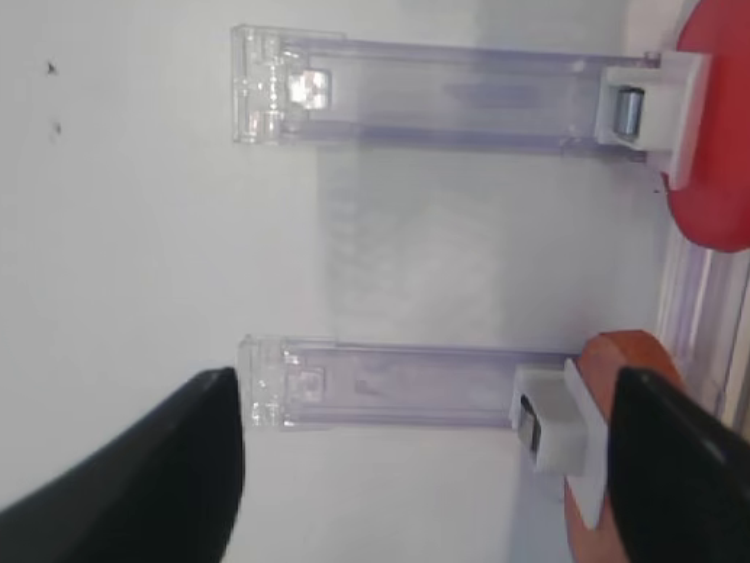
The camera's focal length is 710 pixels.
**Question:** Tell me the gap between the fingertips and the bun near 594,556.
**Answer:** ~0.148 m

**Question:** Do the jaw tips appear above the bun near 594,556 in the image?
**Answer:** yes

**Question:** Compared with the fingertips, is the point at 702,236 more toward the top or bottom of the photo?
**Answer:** top

